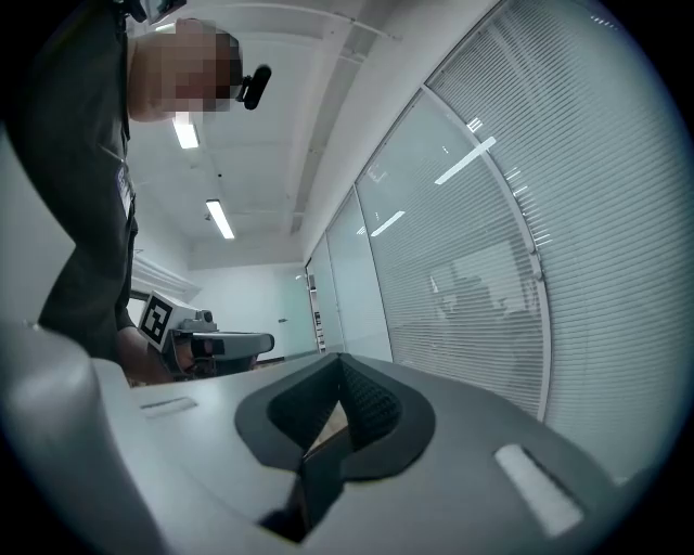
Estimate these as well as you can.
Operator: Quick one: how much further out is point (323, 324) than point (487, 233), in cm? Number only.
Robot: 270
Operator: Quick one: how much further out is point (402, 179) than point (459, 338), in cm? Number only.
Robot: 27
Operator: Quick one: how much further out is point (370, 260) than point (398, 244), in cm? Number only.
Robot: 37
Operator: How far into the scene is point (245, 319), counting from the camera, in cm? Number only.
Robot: 361
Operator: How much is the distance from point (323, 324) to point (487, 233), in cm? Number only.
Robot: 317
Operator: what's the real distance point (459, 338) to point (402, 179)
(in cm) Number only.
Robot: 113
